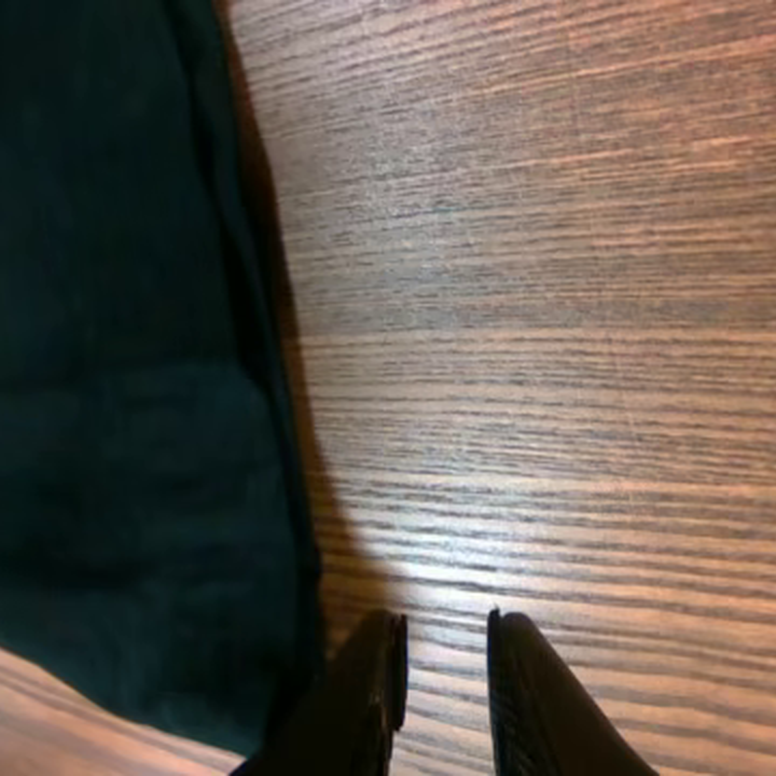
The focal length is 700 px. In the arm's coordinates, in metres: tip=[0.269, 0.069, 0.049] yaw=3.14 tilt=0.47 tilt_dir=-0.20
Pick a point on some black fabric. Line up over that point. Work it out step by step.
Black fabric: pixel (33, 466)
Going straight down, the gripper lands at: (578, 464)
Offset right in the picture ≈ -0.193 m
Offset up in the picture ≈ -0.043 m
Picture right, in the arm's axes = (cos(yaw), sin(yaw)) = (cos(3.14), sin(3.14)) = (-1.000, 0.002)
Picture up, in the arm's axes = (-sin(yaw), cos(yaw)) = (-0.002, -1.000)
Move = offset right × picture right + offset up × picture up = -0.193 × (-1.000, 0.002) + (-0.043) × (-0.002, -1.000) = (0.193, 0.043) m
Target = tip + move = (0.269, 0.069) + (0.193, 0.043) = (0.462, 0.112) m
Length of the move = √(0.193² + 0.043²) = 0.198 m
Lined up to begin with (within 0.02 m)? 0.198 ≥ 0.02, so no
